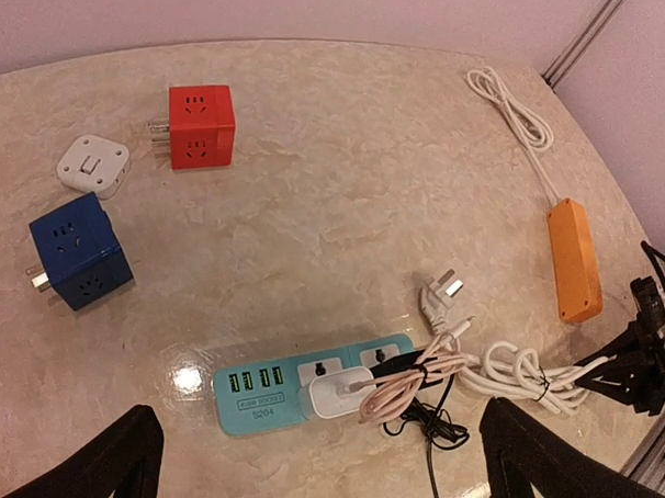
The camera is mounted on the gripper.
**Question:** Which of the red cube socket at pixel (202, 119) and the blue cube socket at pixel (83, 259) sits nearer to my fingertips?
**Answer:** blue cube socket

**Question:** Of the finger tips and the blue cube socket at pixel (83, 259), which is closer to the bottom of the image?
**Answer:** the finger tips

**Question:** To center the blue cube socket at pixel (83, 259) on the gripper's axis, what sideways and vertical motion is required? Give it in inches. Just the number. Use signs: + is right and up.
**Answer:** [-6.3, -1.2]

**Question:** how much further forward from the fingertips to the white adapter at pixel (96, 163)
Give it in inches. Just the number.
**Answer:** 10.0

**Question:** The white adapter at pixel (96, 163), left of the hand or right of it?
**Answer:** left

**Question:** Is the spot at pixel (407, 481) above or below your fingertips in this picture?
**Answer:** below

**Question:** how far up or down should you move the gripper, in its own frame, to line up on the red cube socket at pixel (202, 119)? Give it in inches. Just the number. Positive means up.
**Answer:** 1.5

